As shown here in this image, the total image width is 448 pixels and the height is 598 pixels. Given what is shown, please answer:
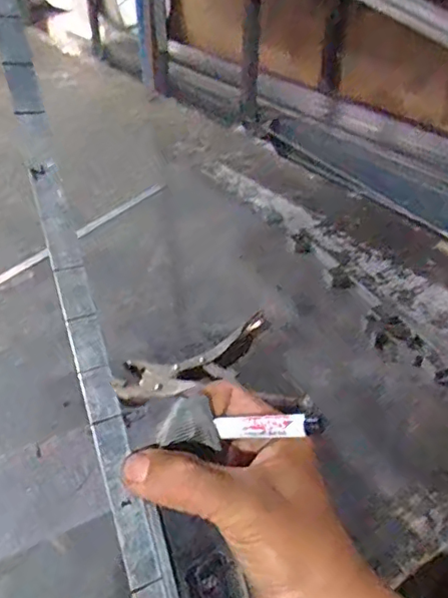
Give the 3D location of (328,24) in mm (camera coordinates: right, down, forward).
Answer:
(322, -849, 1731)

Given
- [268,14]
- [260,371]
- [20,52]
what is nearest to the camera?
[20,52]

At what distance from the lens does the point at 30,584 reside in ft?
1.425

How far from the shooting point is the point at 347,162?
1552 mm

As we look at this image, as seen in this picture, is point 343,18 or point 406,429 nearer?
point 406,429

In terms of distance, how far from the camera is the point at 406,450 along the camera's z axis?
565mm

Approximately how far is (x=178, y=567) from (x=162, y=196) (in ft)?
2.517

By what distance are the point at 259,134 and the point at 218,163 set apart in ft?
2.081

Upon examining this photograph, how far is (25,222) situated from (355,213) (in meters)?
0.547

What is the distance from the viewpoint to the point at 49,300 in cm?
72.2

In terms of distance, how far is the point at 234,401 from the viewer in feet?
1.041

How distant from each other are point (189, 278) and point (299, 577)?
1.816 ft

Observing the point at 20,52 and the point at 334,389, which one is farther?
the point at 334,389

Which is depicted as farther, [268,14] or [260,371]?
[268,14]

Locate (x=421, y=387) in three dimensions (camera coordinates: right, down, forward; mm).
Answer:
(215, 96, 625)

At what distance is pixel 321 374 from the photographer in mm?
653

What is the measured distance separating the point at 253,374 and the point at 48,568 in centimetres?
28.3

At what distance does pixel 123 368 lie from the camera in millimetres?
626

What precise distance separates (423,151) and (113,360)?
118.7 cm

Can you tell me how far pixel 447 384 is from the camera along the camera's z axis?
62.8 cm

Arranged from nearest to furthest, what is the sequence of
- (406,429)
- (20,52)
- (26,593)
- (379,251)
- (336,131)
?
(20,52) < (26,593) < (406,429) < (379,251) < (336,131)

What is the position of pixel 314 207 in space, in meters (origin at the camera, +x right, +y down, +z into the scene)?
(0.159, -0.161, 1.002)

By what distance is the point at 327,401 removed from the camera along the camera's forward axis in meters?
0.616
